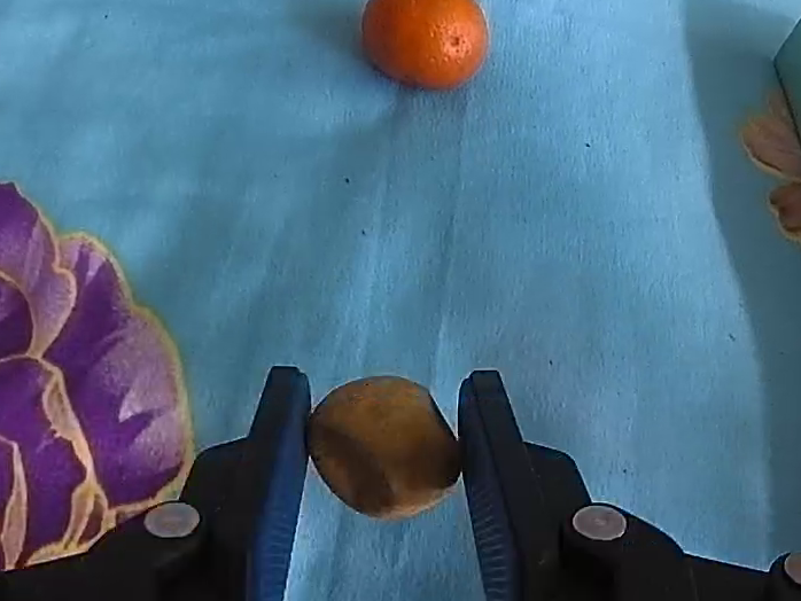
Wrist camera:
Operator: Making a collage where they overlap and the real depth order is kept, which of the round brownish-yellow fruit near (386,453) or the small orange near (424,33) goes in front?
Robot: the round brownish-yellow fruit
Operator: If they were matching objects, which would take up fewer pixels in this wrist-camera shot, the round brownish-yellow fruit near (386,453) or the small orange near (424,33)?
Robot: the small orange
